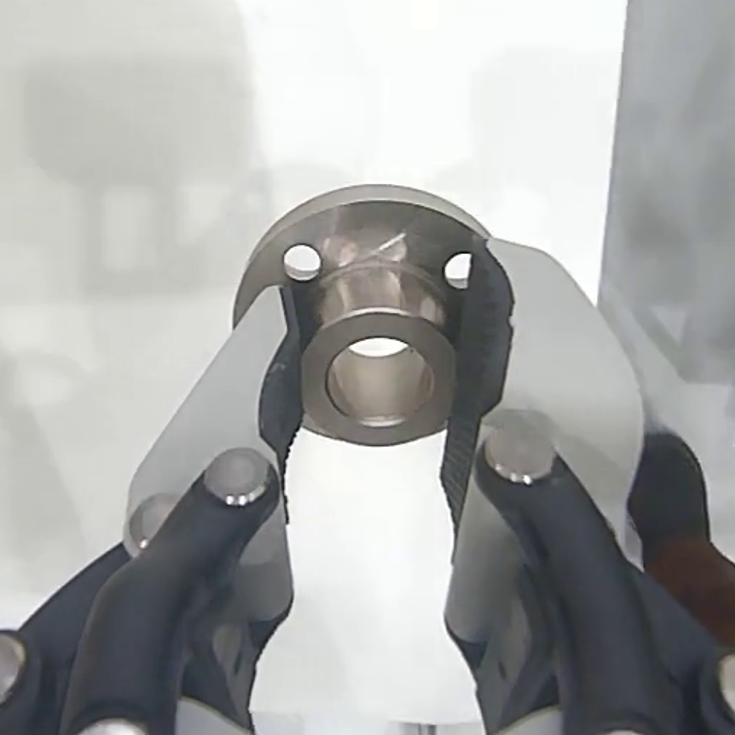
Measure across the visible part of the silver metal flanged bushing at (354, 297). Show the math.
Physical size ≈ 5.1 cm
Edge pixels: (327, 435), (376, 186)
Size in the image = √((376 - 327)² + (435 - 186)²) = 254 px
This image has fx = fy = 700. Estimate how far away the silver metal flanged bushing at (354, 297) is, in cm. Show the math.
Distance from the camera = focal length × physical size / size in the image = 700 × 5.1 / 254 = 14.1 cm
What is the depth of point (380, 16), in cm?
21.0
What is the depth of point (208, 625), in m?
0.075
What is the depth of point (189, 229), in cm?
24.1
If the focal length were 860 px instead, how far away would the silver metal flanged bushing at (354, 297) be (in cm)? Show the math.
Distance from the camera = focal length × physical size / size in the image = 860 × 5.1 / 254 = 17.3 cm
